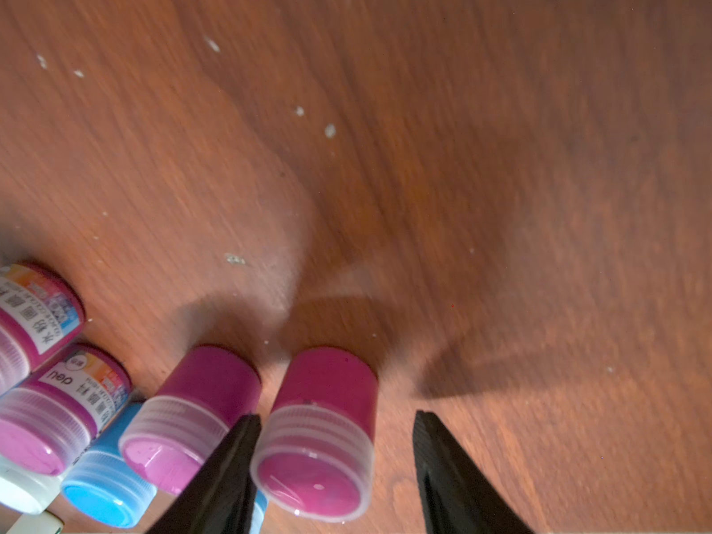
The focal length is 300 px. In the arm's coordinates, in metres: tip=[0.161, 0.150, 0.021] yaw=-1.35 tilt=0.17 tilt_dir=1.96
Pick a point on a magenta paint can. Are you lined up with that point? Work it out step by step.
Magenta paint can: pixel (324, 392)
Spot straight below the gripper: (344, 434)
Error right in the picture ≈ -0.005 m
Error up in the picture ≈ 0.022 m
Picture right, in the arm's axes = (cos(yaw), sin(yaw)) = (cos(-1.35), sin(-1.35)) = (0.219, -0.976)
Picture up, in the arm's axes = (-sin(yaw), cos(yaw)) = (0.976, 0.219)
Move = error right × picture right + error up × picture up = -0.005 × (0.219, -0.976) + 0.022 × (0.976, 0.219) = (0.020, 0.010) m
New position = tip + move = (0.161, 0.150) + (0.020, 0.010) = (0.181, 0.160) m
Length of the move = √(0.020² + 0.010²) = 0.022 m
Lined up (within 0.02 m)? 0.022 ≥ 0.02, so no
